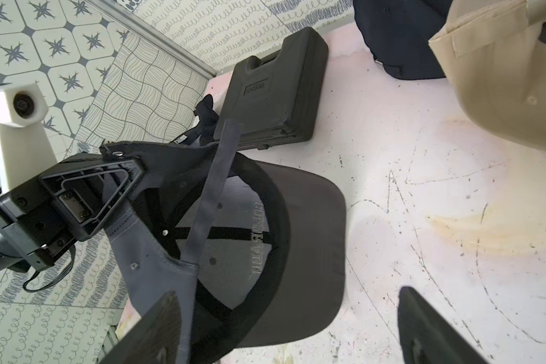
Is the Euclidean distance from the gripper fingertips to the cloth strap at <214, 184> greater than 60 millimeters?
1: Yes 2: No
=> 1
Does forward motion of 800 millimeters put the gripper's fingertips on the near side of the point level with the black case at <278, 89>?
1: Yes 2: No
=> 2
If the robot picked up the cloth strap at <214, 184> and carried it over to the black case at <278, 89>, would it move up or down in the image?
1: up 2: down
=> 1
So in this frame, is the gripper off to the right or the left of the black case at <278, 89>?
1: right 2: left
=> 1
